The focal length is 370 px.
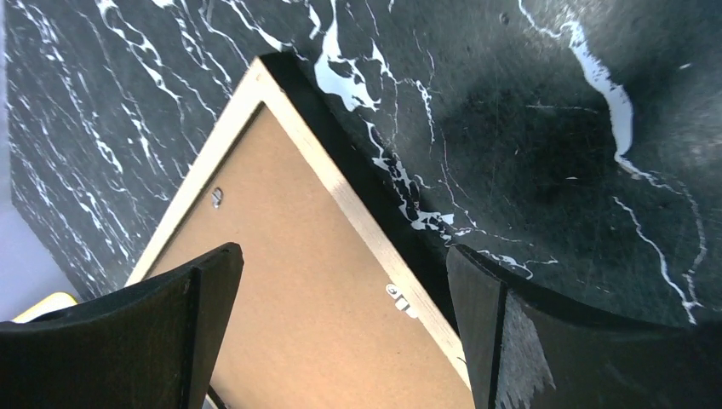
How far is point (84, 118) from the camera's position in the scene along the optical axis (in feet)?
1.213

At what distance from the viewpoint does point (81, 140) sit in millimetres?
400

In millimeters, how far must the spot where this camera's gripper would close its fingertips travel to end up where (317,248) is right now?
80

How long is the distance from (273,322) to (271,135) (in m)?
0.165

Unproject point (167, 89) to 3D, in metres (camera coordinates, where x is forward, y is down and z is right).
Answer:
(0.265, -0.086, -0.141)

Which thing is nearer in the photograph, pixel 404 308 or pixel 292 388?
pixel 404 308

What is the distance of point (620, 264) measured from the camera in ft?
0.463

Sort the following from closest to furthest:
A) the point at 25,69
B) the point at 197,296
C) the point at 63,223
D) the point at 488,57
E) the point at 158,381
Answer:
the point at 158,381 → the point at 197,296 → the point at 488,57 → the point at 25,69 → the point at 63,223

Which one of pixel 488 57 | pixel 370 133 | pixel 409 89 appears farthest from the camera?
pixel 370 133

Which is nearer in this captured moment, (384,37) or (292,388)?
(384,37)

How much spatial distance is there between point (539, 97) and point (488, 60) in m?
0.023

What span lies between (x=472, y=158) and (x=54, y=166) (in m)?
0.573

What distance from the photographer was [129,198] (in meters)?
0.391

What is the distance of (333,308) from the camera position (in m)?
0.244

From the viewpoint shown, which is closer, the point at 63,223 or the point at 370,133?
the point at 370,133

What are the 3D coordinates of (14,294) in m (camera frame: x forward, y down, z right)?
(0.738, 0.174, -0.701)

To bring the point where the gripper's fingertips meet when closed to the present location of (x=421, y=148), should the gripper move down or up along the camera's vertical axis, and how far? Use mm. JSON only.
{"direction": "up", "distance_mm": 45}

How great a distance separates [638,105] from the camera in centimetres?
11.8

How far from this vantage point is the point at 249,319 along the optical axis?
32.3 cm

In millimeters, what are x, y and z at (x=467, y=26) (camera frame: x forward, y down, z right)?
(136, -67, 39)

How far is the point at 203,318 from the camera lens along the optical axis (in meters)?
0.113

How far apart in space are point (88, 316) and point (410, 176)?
13.6cm

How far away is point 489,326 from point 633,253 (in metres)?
0.076

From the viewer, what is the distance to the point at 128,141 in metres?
0.336

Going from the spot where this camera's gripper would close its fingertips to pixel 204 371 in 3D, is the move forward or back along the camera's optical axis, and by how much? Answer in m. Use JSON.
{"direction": "back", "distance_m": 0.036}

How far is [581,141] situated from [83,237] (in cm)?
66.6

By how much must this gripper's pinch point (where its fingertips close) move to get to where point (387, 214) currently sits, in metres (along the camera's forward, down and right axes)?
(0.037, -0.015, 0.021)
